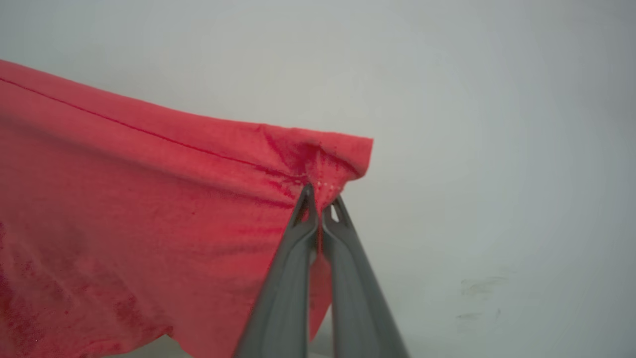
Question: Which one is closer to the lens, pixel <449, 133> or pixel <412, 318>, in this image?
Answer: Pixel <449, 133>.

Question: Please determine whether pixel <405, 67> is closer to the camera than pixel <586, 197>. Return a boolean.
Answer: True

Question: How far is pixel <560, 271> from me, looking through this camera?
Answer: Approximately 440 mm.

Question: Work out how far pixel <429, 92> is from the camera's viewpoint.
Answer: Approximately 330 mm.

Question: How far away does pixel <437, 151> sit from the point where this was shot?
Answer: Approximately 361 mm.

